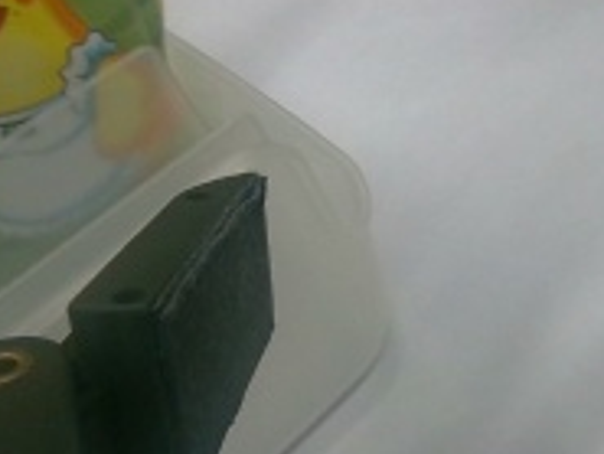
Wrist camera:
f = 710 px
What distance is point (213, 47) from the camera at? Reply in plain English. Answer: I'd estimate 303 mm.
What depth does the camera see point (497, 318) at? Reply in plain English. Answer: I'd say 180 mm.
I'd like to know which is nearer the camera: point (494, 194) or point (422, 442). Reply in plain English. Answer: Going with point (422, 442).
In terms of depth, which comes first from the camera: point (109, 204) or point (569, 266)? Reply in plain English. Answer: Point (569, 266) is the nearer one.
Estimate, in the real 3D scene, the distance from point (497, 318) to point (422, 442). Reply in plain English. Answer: ~38 mm
